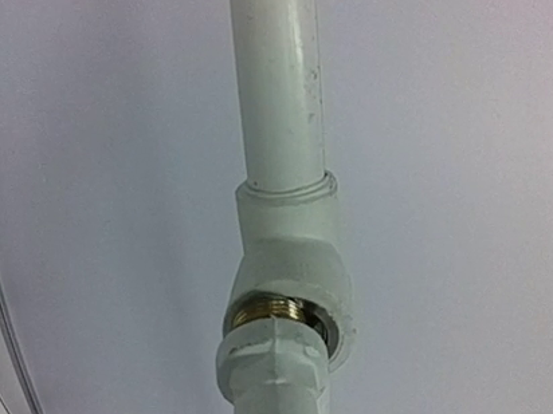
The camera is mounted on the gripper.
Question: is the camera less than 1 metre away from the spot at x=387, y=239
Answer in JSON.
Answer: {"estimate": true}

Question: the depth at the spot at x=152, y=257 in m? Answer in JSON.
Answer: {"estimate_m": 0.55}

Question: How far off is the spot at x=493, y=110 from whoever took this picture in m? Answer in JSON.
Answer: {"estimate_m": 0.52}

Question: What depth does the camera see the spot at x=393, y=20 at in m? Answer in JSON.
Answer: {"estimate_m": 0.50}

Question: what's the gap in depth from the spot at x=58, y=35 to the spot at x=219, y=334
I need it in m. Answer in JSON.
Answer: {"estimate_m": 0.09}

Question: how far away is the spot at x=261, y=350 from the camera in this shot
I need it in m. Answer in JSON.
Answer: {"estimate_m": 0.11}

